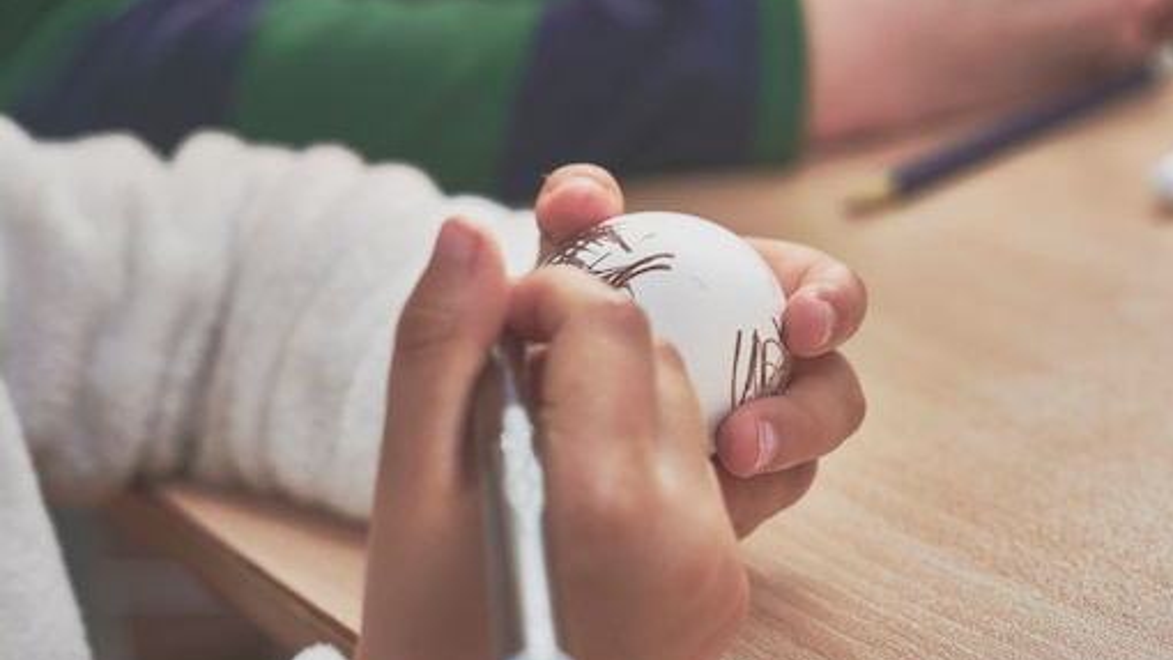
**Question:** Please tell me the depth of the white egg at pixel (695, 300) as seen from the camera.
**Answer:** 47.0 centimeters

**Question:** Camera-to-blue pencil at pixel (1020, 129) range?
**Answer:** 72.4 centimeters

